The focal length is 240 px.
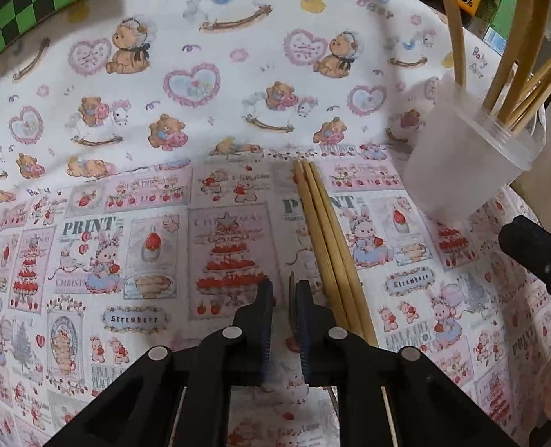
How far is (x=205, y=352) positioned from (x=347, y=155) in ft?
0.61

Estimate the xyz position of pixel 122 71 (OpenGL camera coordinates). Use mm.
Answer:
(-93, 91, -101)

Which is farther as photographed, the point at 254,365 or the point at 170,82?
the point at 170,82

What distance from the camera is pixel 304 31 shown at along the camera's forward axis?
110mm

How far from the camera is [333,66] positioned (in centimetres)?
13.5

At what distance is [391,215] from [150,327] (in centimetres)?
17.9

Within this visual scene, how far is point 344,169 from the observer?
0.620 ft

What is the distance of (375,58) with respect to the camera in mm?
132

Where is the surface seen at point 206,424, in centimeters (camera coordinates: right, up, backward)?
(-1.7, -4.9, -4.1)

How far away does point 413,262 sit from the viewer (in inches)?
5.82

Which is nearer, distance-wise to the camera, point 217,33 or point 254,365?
point 254,365

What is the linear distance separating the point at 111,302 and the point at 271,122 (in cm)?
16.7

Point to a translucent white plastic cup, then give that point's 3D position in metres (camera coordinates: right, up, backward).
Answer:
(466, 160), at (0.126, 0.042, -0.117)

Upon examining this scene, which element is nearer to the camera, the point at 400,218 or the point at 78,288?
the point at 78,288

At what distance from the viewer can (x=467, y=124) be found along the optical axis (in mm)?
102

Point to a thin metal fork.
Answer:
[292, 300]

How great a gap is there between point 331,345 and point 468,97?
0.15 m

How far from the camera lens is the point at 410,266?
0.15 metres

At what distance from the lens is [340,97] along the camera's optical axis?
16.1 cm
